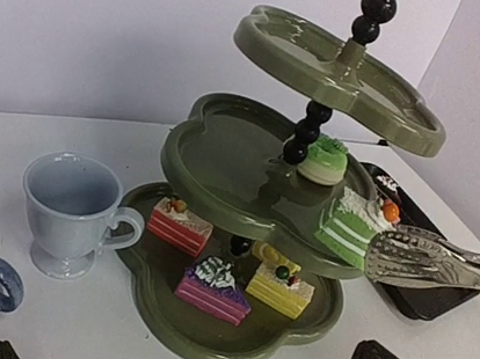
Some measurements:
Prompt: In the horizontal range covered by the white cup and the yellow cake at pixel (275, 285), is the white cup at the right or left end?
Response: Left

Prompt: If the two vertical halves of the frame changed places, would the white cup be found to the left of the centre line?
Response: No

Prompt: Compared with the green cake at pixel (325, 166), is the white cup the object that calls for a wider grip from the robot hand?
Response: Yes

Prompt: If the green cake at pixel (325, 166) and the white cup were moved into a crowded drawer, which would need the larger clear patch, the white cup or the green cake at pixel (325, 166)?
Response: The white cup

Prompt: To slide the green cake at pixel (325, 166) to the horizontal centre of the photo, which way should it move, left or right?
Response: Left

